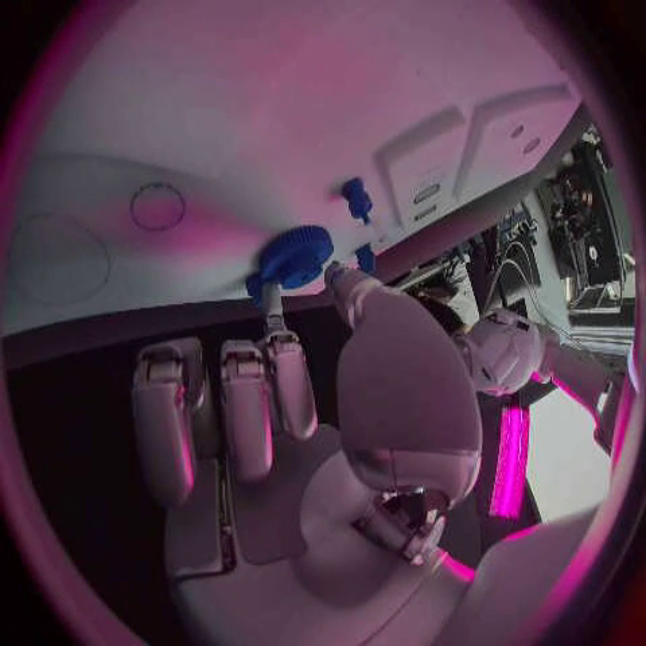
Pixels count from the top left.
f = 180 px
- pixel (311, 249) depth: 12.3 cm.
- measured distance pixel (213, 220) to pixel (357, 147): 7.4 cm.
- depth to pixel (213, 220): 7.4 cm.
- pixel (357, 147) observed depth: 6.9 cm.
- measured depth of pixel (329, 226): 12.8 cm.
